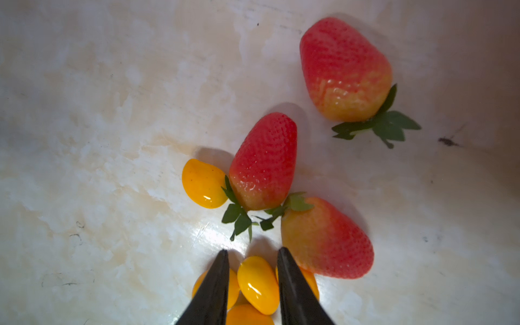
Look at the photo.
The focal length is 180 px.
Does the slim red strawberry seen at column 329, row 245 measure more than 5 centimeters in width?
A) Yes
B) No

B)

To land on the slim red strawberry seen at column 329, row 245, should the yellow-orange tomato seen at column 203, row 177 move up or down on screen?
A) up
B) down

B)

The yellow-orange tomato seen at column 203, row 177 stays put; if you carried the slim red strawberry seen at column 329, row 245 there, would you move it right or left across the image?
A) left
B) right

A)

